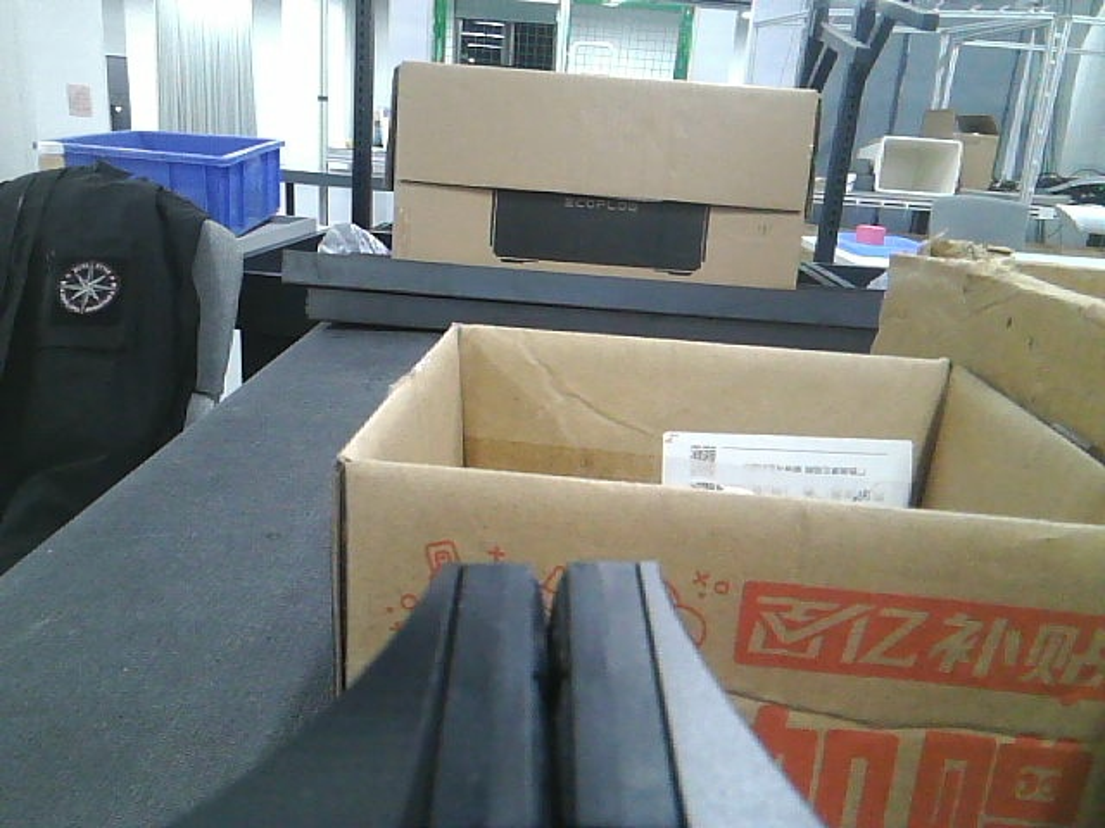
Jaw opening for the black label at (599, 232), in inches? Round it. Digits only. 3
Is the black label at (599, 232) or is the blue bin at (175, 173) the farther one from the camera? blue bin
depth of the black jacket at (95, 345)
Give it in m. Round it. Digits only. 1.09
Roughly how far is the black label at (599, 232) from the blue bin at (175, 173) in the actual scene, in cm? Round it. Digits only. 95
